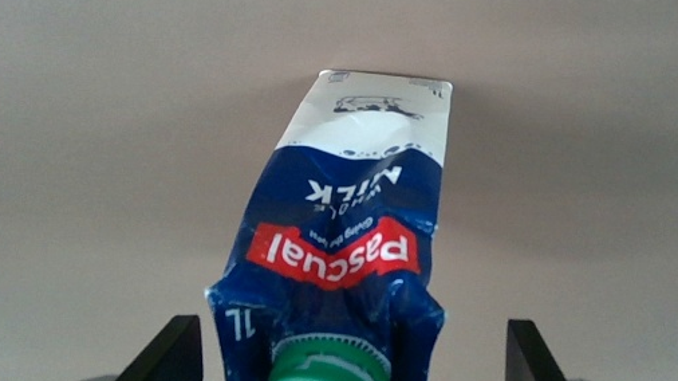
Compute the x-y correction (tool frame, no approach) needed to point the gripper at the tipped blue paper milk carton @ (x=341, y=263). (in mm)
Left: 4 millimetres and up: 26 millimetres.
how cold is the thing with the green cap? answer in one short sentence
i can't tell its temperature from a photo.
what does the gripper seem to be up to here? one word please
grasping
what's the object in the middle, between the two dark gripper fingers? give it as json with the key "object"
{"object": "milk carton"}
